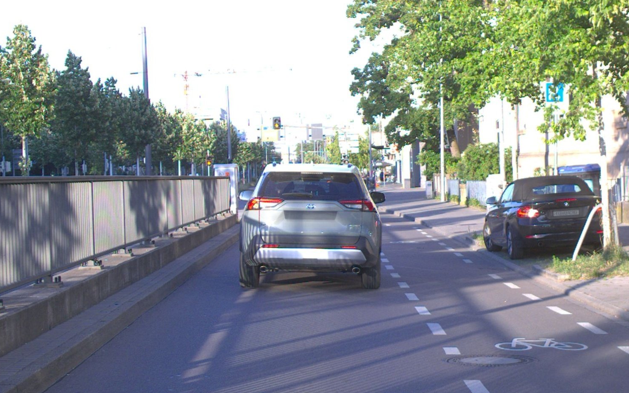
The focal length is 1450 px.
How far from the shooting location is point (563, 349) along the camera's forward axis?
40.8ft

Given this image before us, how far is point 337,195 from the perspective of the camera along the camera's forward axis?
1789 cm

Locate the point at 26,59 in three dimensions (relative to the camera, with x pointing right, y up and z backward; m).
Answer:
(-9.39, 4.45, -47.60)

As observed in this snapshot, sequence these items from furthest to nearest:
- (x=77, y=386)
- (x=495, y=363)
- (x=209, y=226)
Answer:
1. (x=209, y=226)
2. (x=495, y=363)
3. (x=77, y=386)

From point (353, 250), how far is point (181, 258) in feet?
16.0

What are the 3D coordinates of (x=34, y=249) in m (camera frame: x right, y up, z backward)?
(-2.36, -0.45, -12.30)

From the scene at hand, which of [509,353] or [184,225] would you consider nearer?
[509,353]

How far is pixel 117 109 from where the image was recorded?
57.0 meters

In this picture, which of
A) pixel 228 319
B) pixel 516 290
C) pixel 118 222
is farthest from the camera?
pixel 516 290

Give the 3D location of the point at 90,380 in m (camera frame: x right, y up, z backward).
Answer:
(-1.63, -1.33, -10.59)

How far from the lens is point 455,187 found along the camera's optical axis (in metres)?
70.9

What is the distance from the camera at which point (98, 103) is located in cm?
5693

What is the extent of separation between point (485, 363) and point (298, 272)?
6746 millimetres

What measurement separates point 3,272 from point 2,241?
0.24m

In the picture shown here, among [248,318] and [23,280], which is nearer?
[23,280]

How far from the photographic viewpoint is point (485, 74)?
30.5 metres

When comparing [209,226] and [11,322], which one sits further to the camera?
[209,226]

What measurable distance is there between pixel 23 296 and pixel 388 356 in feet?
10.5

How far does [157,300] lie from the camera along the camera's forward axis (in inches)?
618

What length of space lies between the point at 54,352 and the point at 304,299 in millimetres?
6722

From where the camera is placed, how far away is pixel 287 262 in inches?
703

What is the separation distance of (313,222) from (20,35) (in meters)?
31.6

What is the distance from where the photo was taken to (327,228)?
1790 cm
